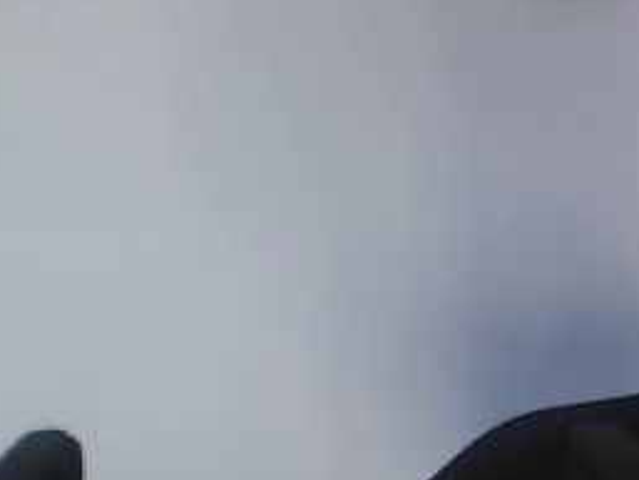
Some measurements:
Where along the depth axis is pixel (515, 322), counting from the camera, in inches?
around 14.0 in

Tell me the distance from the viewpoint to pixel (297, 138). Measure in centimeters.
around 33.6 cm

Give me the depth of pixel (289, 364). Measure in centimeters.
around 34.3 cm

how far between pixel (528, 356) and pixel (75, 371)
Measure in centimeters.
around 12.9 cm

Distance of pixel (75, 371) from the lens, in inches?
around 13.0 in

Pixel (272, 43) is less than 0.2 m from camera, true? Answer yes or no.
no

